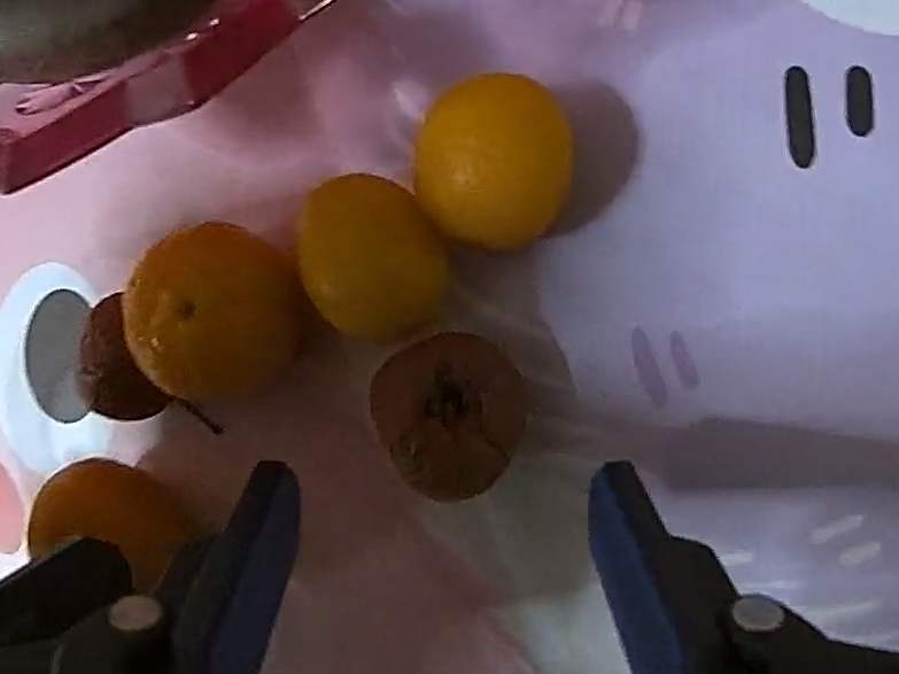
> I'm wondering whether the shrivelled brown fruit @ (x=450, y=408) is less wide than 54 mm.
Yes
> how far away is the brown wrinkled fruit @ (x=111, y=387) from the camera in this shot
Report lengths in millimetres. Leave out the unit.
157
